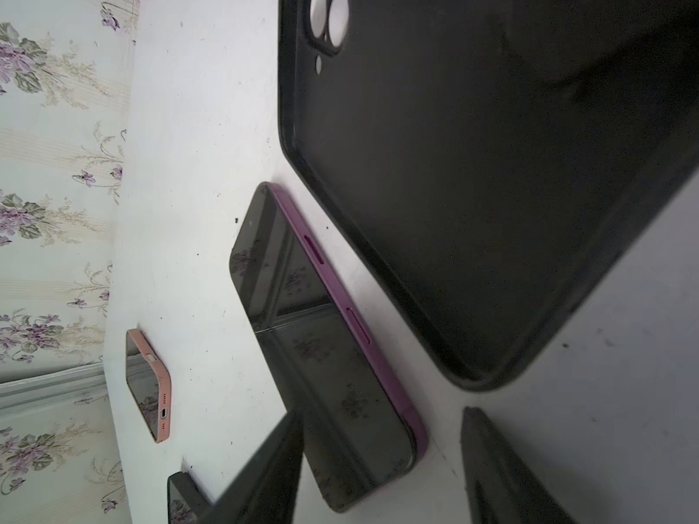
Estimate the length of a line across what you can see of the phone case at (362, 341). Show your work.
True size: about 14.5 cm
Edges: (276, 184), (424, 453)
Size in pixels = sqrt((424 - 276)^2 + (453 - 184)^2) = 307 px
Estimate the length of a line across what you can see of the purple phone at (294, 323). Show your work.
True size: about 15.6 cm
Edges: (240, 228), (386, 483)
Size in pixels = sqrt((386 - 240)^2 + (483 - 228)^2) = 294 px
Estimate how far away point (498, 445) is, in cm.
7.5
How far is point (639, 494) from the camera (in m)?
0.07
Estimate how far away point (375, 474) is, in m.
0.12
